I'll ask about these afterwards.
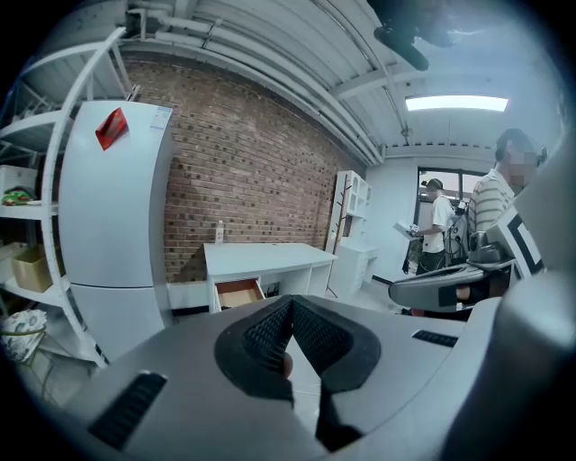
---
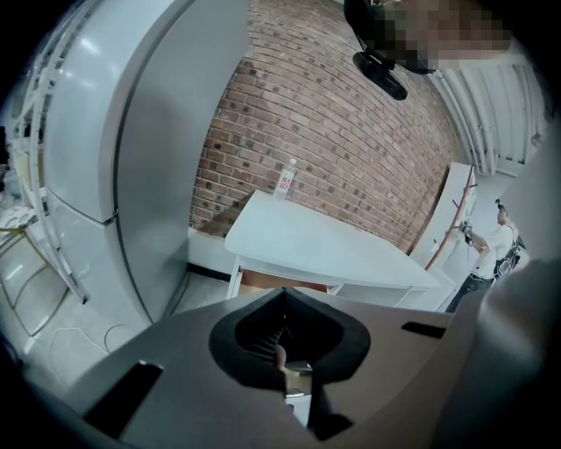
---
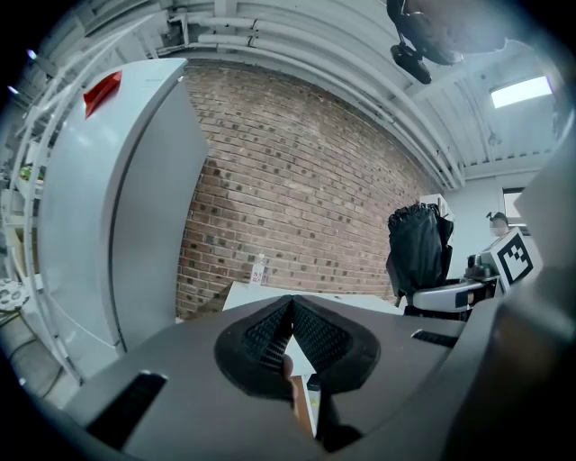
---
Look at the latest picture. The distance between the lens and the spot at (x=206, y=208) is 0.72m.
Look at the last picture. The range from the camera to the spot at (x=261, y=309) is 0.08m.
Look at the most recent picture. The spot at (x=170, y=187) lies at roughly 0.42m from the camera.
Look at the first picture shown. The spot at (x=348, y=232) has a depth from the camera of 2.44m.
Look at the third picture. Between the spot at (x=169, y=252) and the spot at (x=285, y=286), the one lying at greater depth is the spot at (x=285, y=286).
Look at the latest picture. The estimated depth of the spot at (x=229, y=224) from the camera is 0.77m.
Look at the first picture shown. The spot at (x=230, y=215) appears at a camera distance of 1.21m.
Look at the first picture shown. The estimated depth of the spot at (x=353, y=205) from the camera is 2.02m.
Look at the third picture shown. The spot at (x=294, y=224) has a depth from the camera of 0.88m.
